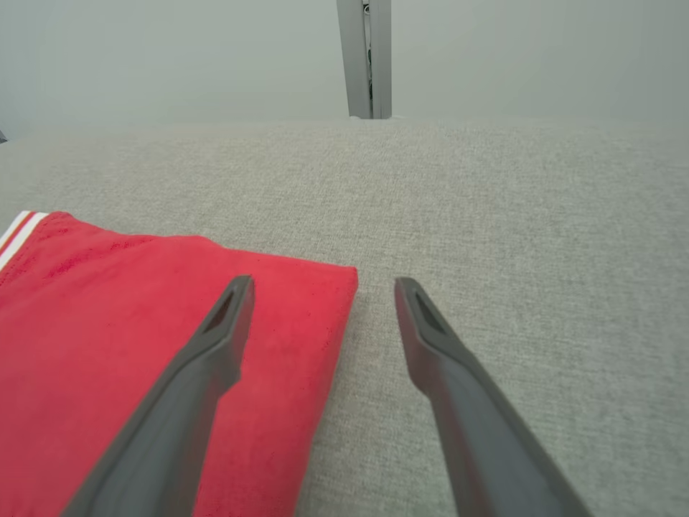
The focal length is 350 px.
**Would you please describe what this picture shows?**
A gripper's two dark grey fingers reach over a grey textured surface where a piece of red fabric with white stripes at one corner lies on the left, with a grey metal post in front of a pale wall behind.

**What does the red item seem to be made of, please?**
Soft fabric

**whats closer to the camera the spot at x=477, y=143 or the spot at x=473, y=264**
the spot at x=473, y=264

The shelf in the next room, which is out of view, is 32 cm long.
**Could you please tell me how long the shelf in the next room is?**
32 cm

**Which one is deeper in the image, the garment located at x=90, y=345 or the spot at x=250, y=166?**
the spot at x=250, y=166

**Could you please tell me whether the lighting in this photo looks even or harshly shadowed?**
Even, soft lighting

**The spot at x=5, y=370 or the spot at x=441, y=199, farther from camera?**
the spot at x=441, y=199

**what is distance between the garment located at x=90, y=345 and the spot at x=5, y=370**
about 38 mm

